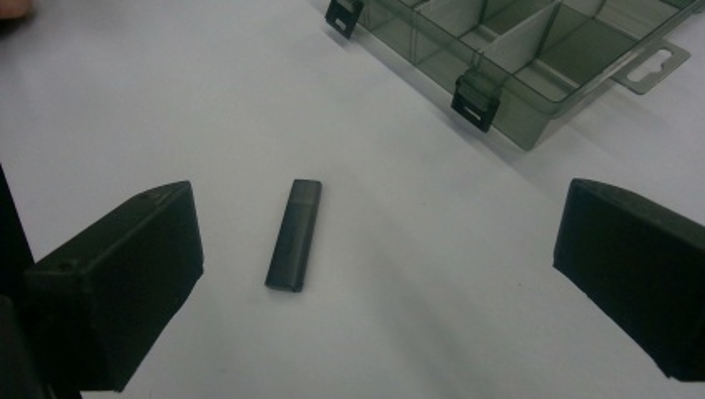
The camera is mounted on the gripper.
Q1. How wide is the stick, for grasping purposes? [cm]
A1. 1.7 centimetres

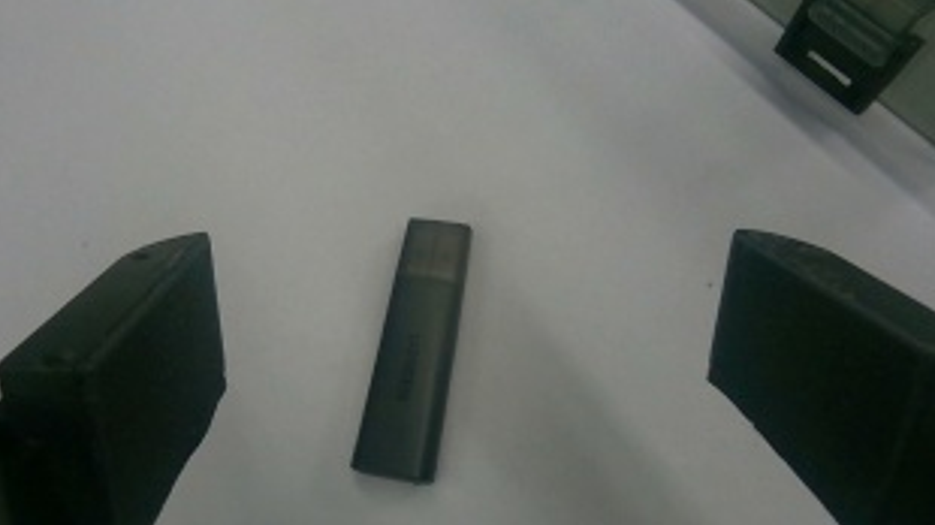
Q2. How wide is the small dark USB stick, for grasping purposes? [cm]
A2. 1.6 centimetres

